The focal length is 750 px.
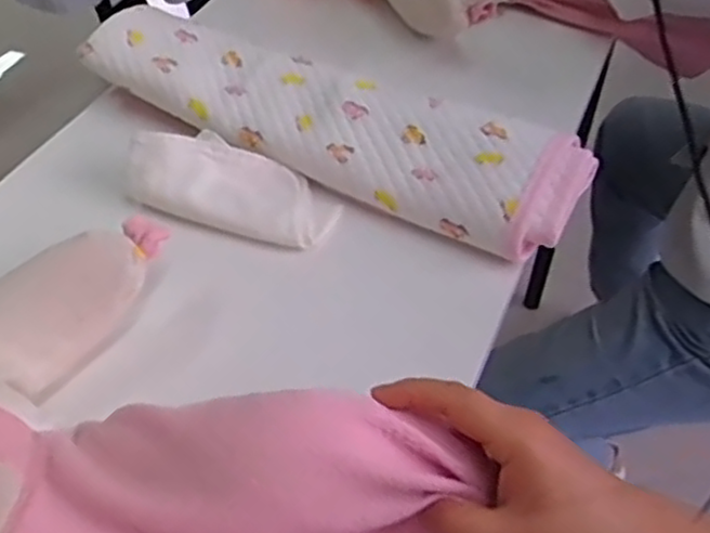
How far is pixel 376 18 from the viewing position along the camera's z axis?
76.8cm

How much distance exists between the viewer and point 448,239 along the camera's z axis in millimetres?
537

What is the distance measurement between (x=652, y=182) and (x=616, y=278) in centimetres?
17.8

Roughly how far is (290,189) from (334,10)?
31.2 cm

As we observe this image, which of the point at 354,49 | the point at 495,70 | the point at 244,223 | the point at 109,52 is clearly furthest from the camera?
the point at 354,49

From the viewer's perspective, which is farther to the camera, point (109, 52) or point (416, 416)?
point (109, 52)

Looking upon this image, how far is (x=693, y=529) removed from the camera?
349mm

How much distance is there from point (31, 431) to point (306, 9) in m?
0.578

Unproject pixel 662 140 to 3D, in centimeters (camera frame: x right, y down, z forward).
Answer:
(42.4, -17.3, 103.8)

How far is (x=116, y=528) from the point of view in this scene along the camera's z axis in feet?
1.092

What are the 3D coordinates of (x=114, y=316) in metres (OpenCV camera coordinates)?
(-0.147, 0.031, 0.462)

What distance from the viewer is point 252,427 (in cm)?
33.0

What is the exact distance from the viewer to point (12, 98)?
2021 millimetres

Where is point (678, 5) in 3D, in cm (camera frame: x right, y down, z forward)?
(27.7, -22.3, 64.8)

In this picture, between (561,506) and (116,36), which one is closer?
(561,506)

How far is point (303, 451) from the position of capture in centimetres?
32.2

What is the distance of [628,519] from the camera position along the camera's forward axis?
1.092ft

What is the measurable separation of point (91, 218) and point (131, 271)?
119mm

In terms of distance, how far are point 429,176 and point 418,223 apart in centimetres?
3.5

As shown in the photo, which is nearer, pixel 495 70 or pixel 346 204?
pixel 346 204

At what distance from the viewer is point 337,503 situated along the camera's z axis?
329 mm

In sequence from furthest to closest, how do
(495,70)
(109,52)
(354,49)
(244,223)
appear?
(354,49), (495,70), (109,52), (244,223)

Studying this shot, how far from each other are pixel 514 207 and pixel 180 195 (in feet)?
0.783
